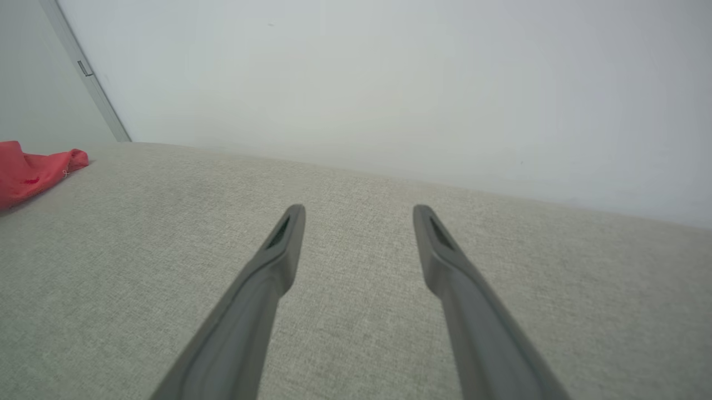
Input: does the point at (508,64) sit closer to the lens than the point at (369,363) does
Output: nope
Input: What is the depth value of the point at (172,50)? Roughly is fine.
Output: It's 53 cm away.
Input: Okay, the point at (286,384) versus the point at (391,296): which one's closer to the camera?
Output: The point at (286,384), by the look of it.
Input: Please determine how far apart the point at (172,50) and the point at (369,363) are. Roughly is fine.
Output: I get 66 cm.
Input: How far does the camera sit from the point at (386,334)? Roughly is fine.
Output: Approximately 17 cm.
